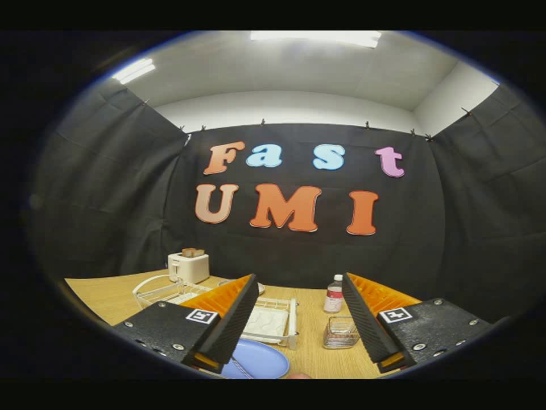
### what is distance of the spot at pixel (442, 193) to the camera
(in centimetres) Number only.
69.4

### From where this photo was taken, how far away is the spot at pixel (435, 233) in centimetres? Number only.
68.1

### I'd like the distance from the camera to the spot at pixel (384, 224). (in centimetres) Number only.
77.5

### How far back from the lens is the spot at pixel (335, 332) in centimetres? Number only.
32.7

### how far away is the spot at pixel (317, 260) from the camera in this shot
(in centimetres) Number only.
81.1

